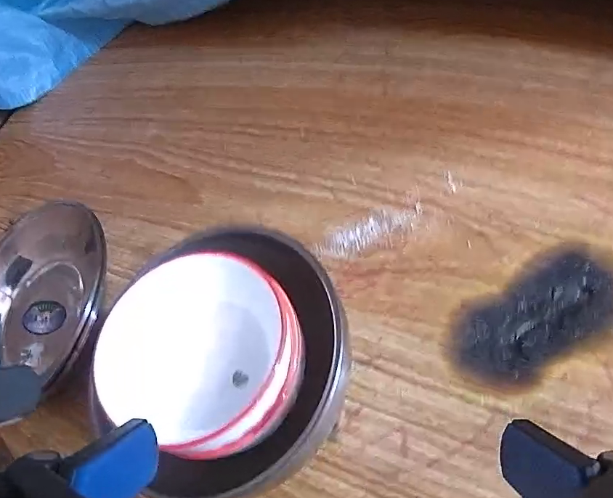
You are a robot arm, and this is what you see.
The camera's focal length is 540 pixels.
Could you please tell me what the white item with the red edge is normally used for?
It is normally used for holding or serving food.
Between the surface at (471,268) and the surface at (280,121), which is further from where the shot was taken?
The surface at (280,121)
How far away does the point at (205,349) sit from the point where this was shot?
Approximately 22.9 centimetres
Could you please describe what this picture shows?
A white bowl with a red rim sits inside a larger metal bowl on a wood-grain surface, with another shiny metal item to the left, a blue sheet of material in the top left corner and a dark patch on the right.
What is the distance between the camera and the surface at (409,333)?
Approximately 23.9 centimetres
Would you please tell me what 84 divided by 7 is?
84 divided by 7 is 12.
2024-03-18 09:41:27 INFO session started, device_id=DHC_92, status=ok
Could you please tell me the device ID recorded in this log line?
The device ID is DHC_92.
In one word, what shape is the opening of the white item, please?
Round
